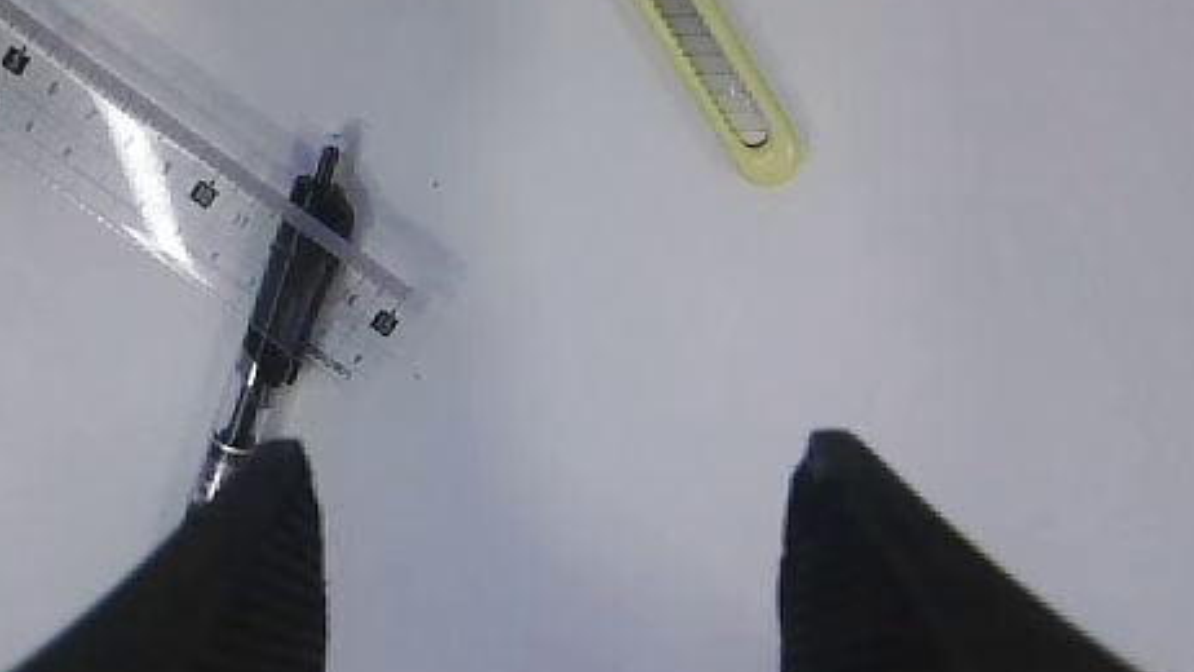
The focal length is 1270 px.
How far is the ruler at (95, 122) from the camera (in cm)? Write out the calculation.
True size: about 3.3 cm
Endpoints: (51, 185), (137, 65)
Size in pixels = sqrt((137 - 51)^2 + (185 - 65)^2) = 148 px
Depth = focal length * true size / size in pixels = 1270 * 3.3 / 148 = 28.3 cm
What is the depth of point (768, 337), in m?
0.296
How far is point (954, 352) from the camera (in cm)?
29.4
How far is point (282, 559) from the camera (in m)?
0.102
